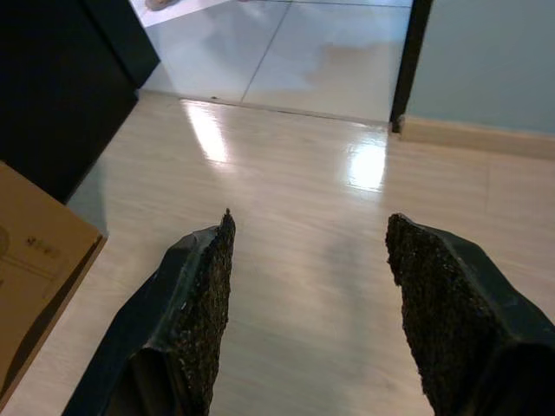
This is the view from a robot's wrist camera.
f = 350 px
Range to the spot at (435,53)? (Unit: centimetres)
71.6 cm
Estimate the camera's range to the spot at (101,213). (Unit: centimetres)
92.1 cm
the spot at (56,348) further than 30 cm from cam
yes
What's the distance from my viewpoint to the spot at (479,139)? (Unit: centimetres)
83.5 cm
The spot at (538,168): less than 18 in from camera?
no
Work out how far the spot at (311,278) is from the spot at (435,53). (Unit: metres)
0.527 m
